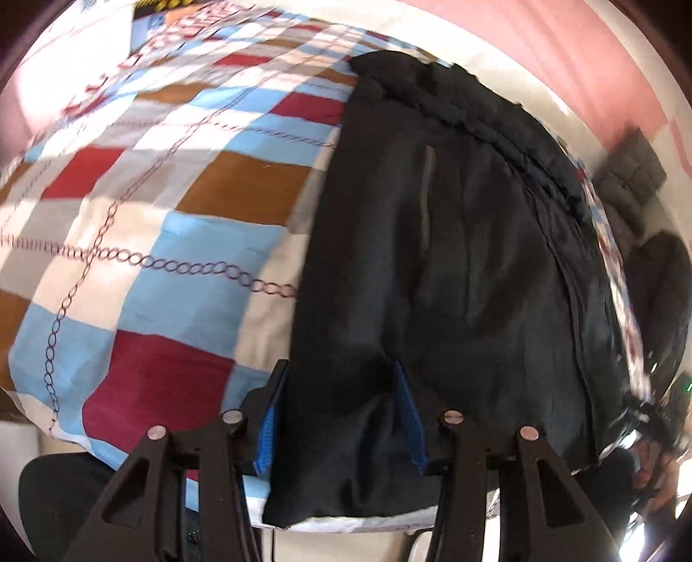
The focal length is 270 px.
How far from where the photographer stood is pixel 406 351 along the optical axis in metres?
0.126

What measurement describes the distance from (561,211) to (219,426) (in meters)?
0.472

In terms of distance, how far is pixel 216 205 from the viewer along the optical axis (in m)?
0.143

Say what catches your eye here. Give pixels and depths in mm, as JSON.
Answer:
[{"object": "large black jacket", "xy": [454, 268], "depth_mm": 150}, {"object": "checked bedspread", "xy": [143, 225], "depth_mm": 122}]

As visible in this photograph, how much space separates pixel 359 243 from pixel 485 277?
0.088 metres

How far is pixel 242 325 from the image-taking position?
0.400 feet

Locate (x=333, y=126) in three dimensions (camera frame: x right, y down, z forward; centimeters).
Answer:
(-1.0, -16.9, 22.5)

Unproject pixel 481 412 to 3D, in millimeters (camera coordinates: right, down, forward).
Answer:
(73, 62, 117)

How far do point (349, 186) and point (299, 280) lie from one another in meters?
0.069

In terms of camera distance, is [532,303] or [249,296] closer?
[249,296]

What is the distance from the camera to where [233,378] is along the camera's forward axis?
10.9 cm

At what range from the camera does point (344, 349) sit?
11.4 cm

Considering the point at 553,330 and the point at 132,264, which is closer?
the point at 132,264

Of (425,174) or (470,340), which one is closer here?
(470,340)

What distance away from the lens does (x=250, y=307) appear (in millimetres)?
127

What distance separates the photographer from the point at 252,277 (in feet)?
0.434

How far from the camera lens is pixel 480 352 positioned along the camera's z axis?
131 millimetres

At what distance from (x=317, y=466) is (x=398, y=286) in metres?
0.096
